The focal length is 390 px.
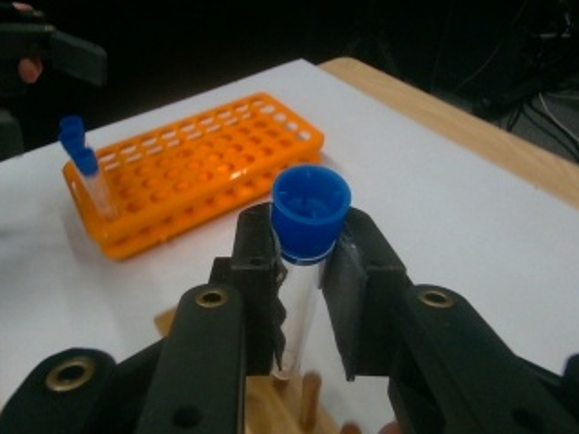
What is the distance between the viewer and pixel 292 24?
4.553 ft

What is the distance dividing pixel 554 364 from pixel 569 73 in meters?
2.044

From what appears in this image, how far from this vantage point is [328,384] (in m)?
0.275

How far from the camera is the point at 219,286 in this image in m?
0.072

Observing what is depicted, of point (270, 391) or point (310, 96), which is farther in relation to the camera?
point (310, 96)

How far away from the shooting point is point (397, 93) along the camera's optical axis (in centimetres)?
59.6

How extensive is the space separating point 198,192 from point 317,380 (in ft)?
0.662

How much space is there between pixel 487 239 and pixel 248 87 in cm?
38.4

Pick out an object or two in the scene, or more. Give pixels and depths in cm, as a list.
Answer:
- held tube (297,299): 9.3 cm

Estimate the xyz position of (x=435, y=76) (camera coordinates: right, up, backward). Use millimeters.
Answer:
(571, 554, -1589)

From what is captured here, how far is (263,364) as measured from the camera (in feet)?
0.267

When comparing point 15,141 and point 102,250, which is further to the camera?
point 102,250

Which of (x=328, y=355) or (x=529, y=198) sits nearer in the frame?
(x=328, y=355)

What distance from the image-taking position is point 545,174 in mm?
462

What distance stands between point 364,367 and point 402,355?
0.011 m

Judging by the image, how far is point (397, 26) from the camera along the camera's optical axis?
153.7 cm

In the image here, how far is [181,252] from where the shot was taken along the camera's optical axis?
358 millimetres

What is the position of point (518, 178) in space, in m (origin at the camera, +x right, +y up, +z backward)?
(0.239, 0.041, -0.428)
